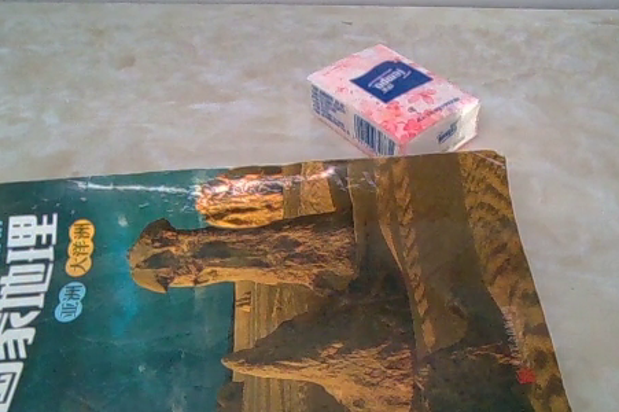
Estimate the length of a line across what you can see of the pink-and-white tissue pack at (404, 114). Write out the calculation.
Actual size ≈ 8.1 cm
Edges: (322, 70), (459, 145)
Size in pixels = sqrt((459 - 322)^2 + (145 - 70)^2) = 156 px
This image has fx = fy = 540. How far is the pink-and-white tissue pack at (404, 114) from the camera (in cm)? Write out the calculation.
Distance = focal length * actual size / size in pixels = 540 * 8.1 / 156 = 28.0 cm
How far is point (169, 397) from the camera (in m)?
0.174
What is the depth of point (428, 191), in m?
0.217
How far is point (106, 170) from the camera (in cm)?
26.2
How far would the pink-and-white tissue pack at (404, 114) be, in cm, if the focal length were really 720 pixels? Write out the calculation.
Distance = focal length * actual size / size in pixels = 720 * 8.1 / 156 = 37.4 cm
